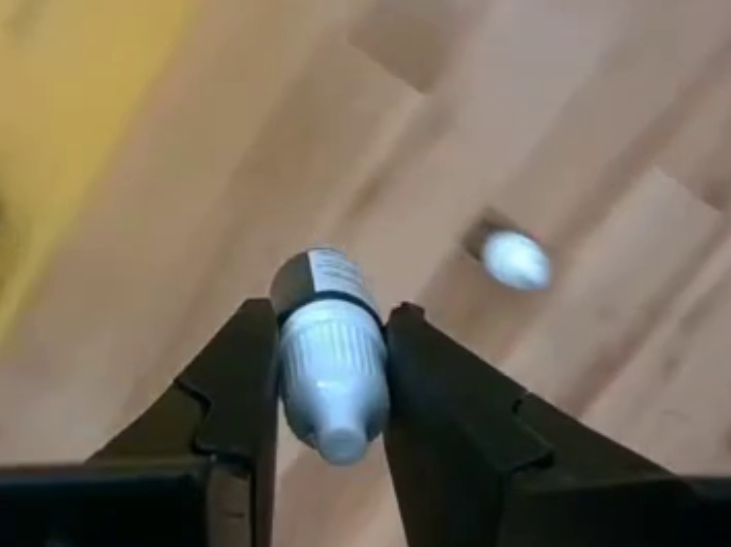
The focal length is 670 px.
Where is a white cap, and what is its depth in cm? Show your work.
Position in the image: (517, 263)
Endpoints: (482, 261), (548, 261)
Size in pixels = 548 − 482 = 66 px
Real size ≈ 2.2 cm
Depth = focal length × real size / size in pixels = 670 × 2.2 / 66 = 22.3 cm
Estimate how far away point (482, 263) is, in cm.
26.2
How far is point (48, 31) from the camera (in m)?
0.245
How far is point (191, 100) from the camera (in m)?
0.250
